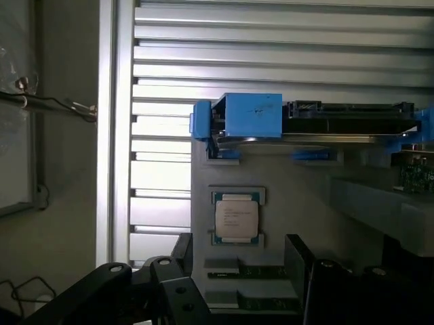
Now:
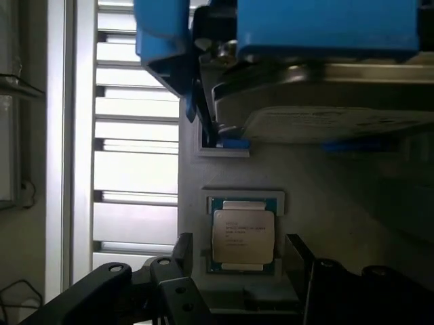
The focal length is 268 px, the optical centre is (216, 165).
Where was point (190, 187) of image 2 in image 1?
[199, 186]
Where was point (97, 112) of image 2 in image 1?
[133, 133]
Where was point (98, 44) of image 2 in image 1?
[134, 85]
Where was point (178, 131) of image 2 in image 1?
[191, 146]
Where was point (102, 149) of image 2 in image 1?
[135, 159]
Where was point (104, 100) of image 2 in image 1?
[137, 125]
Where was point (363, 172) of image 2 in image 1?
[320, 173]
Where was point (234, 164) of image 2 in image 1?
[230, 169]
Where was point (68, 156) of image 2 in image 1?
[111, 165]
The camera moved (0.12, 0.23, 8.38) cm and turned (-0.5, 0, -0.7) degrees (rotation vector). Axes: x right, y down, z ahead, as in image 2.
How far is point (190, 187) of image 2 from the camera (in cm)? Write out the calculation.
In image 1: (199, 186)
Lens distortion: small
Without the rotation = (199, 186) rotated by (0.5, 0, 0.7) degrees = (199, 183)
Parallax in x = 199 - 190 = 9 px, too small to triangulate
Depth by eye ≈ 19.5 cm
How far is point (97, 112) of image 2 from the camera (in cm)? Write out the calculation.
In image 1: (133, 133)
Lens distortion: small
Without the rotation = (133, 133) rotated by (0.5, 0, 0.7) degrees = (133, 130)
Parallax in x = 133 - 97 = 36 px
Pixels from centre = 133 - 216 = -83 px
Depth = (focal length · move right - pixels from centre · move ahead) / parallax = (268 · 0.12 - (-83) · 8.38) / 36 = (32.16 - (-695.54)) / 36 = 727.7 / 36 = 20.2 cm
